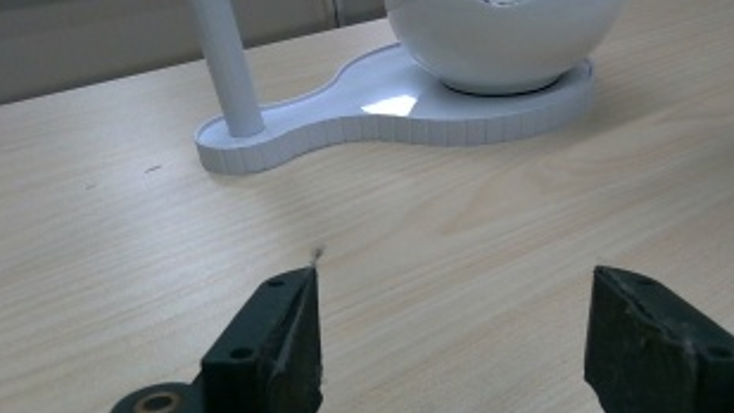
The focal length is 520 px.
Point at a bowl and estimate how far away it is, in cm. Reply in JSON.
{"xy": [495, 34], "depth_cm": 25.3}
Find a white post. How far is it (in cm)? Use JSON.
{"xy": [243, 105], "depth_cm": 27.3}
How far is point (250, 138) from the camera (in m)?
0.28
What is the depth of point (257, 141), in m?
0.27
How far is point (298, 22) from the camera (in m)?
1.62
